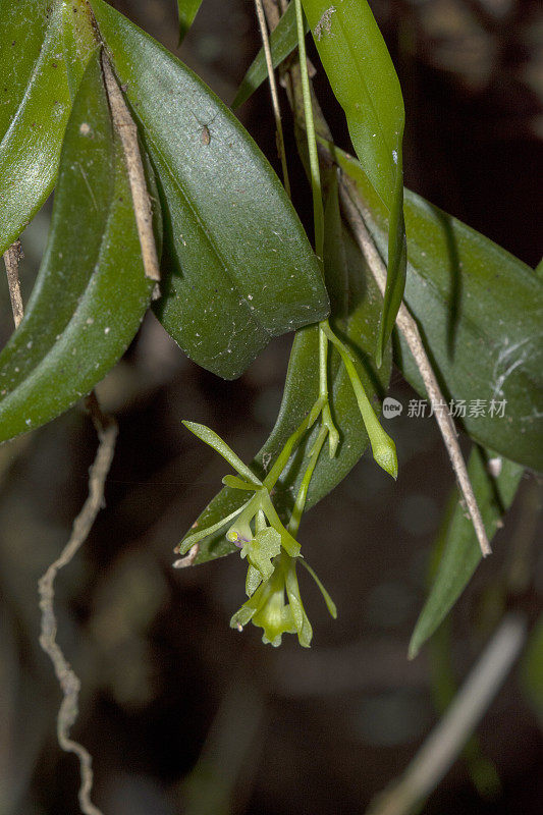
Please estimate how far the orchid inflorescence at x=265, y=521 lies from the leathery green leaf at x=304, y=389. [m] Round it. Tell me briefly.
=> approx 0.03 m
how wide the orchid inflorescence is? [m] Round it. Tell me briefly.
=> Roughly 0.04 m.
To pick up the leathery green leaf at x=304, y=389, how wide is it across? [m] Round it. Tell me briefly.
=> I'd put it at 0.02 m.
